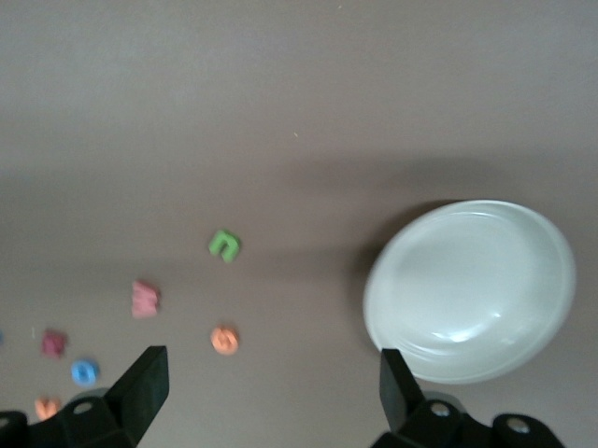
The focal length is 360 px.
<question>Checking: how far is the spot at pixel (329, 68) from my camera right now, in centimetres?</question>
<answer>30.2 centimetres.</answer>
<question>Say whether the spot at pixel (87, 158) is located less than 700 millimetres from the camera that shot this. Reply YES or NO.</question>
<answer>YES</answer>
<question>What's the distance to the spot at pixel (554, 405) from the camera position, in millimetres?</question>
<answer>The spot at pixel (554, 405) sits about 417 millimetres away.</answer>
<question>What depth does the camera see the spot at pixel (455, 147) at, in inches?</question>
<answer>Maybe 12.8 inches.</answer>
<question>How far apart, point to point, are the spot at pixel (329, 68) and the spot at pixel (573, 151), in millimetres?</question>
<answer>Close to 235 millimetres.</answer>
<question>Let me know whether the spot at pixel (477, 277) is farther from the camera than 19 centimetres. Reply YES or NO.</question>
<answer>YES</answer>
